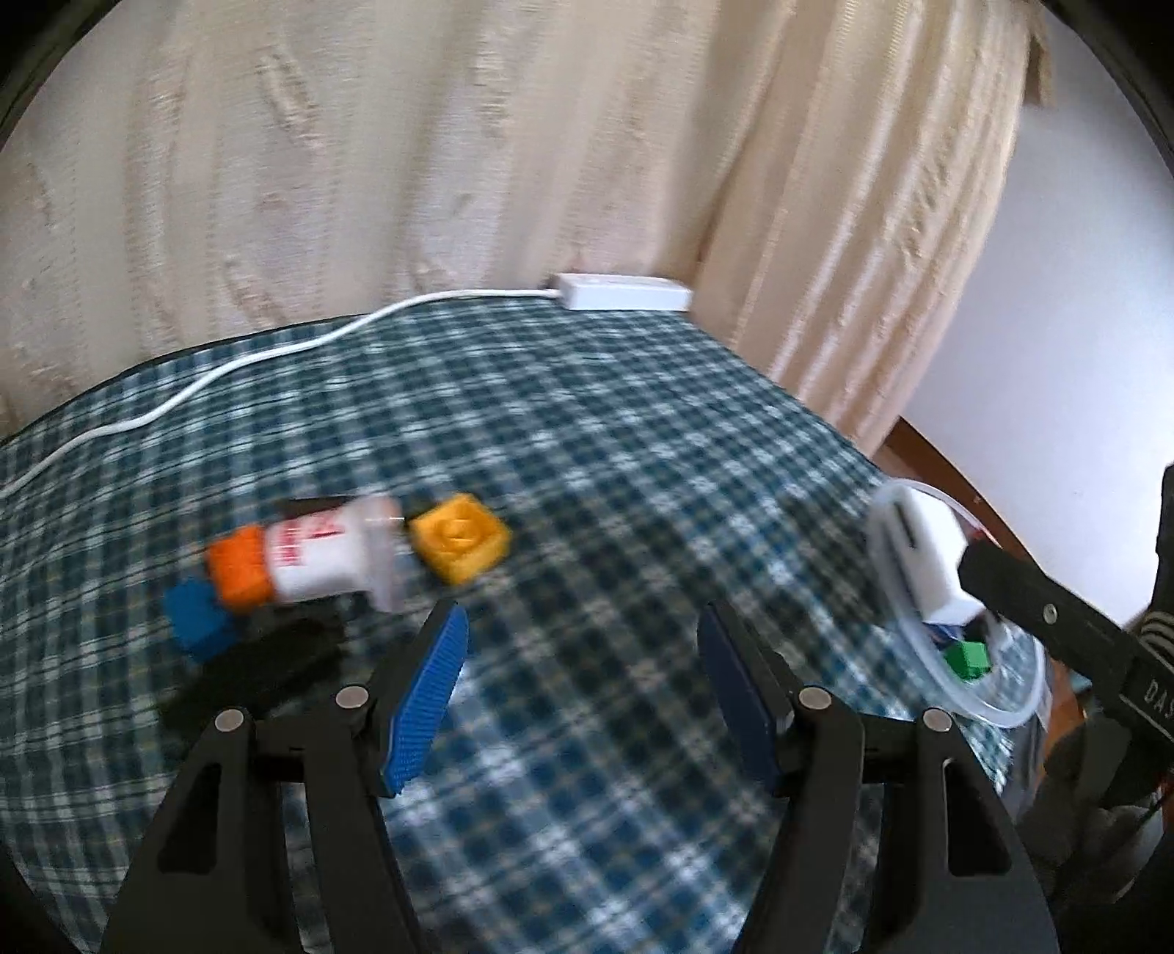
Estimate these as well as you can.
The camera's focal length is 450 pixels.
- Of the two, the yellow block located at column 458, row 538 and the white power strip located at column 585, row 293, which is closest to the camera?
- the yellow block
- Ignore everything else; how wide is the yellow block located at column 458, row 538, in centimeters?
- 4.0 cm
